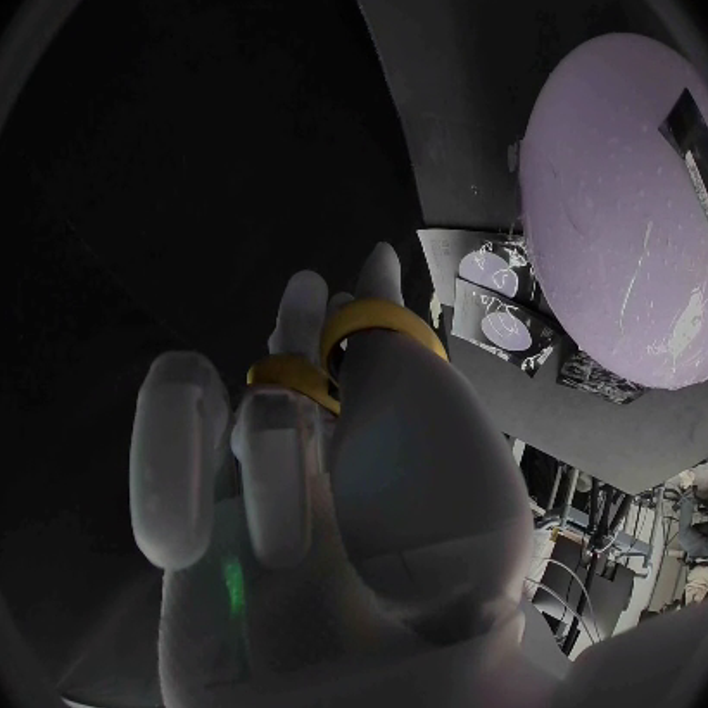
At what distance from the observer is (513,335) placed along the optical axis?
0.322 m

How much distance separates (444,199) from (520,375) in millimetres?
305

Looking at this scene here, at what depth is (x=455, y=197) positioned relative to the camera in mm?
241

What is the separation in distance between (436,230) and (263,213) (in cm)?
34.4

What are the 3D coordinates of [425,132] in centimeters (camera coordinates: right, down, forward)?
(7.6, -19.3, 20.2)

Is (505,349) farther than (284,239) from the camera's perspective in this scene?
No

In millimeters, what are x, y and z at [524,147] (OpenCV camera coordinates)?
(96, -95, 91)

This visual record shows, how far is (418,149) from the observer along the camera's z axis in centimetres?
22.2

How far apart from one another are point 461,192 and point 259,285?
40.1 centimetres

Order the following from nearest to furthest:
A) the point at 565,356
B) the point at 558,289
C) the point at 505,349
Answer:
the point at 558,289
the point at 565,356
the point at 505,349

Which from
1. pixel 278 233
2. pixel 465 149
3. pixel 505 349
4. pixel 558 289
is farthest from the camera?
pixel 278 233

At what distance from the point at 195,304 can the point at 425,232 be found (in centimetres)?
39.8

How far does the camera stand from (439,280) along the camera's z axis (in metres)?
0.355

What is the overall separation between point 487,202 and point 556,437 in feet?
1.614

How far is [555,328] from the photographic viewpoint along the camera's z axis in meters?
0.256

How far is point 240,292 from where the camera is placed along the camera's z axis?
1.430 ft

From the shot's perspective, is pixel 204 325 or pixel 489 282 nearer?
pixel 489 282

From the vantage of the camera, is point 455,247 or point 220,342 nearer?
point 455,247

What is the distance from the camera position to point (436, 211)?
0.272m

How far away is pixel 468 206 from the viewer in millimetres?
237

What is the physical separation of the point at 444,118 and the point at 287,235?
384mm

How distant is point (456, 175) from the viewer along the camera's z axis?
21.9 centimetres

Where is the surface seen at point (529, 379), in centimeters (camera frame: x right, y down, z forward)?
(33.2, 3.6, 36.5)
